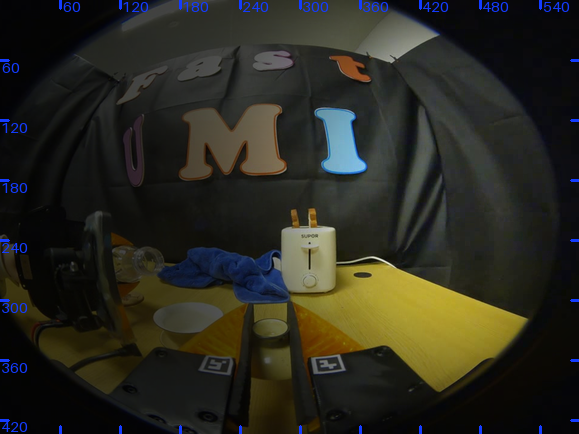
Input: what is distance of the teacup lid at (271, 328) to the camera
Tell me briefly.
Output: Looks like 11.2 cm.
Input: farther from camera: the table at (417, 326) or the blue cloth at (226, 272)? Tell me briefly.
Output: The blue cloth is the more distant one.
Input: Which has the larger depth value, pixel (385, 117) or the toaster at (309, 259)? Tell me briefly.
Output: I'd go with pixel (385, 117).
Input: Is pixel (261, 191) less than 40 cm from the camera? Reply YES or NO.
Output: NO.
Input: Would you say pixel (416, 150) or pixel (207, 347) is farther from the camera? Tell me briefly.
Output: Pixel (416, 150) is the farther one.
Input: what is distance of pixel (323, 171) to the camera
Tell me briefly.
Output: Looks like 67.4 cm.
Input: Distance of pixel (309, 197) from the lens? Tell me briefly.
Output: About 67.8 cm from the camera.
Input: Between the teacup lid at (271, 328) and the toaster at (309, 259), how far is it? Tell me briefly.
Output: Around 32.0 cm.
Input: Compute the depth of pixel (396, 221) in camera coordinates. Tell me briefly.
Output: Around 65.4 cm.
